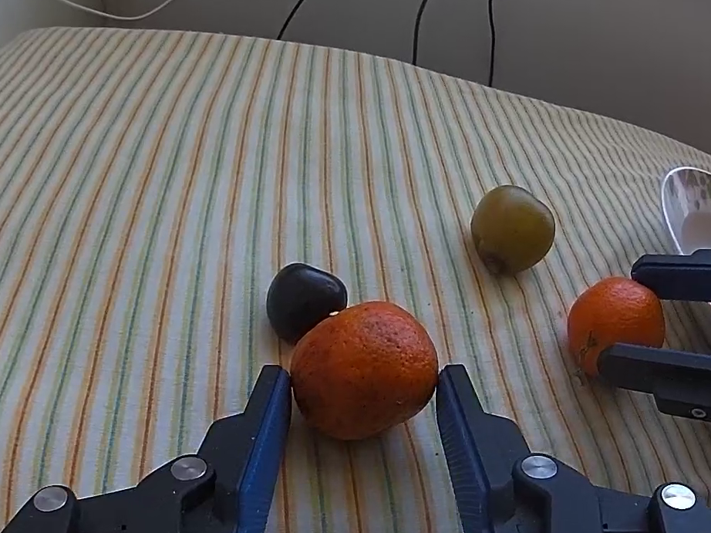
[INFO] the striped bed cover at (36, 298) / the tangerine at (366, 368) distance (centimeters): 10.8
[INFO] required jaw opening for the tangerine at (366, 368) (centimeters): 3.6
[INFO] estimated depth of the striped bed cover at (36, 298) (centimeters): 12.5
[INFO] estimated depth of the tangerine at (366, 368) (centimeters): 10.7
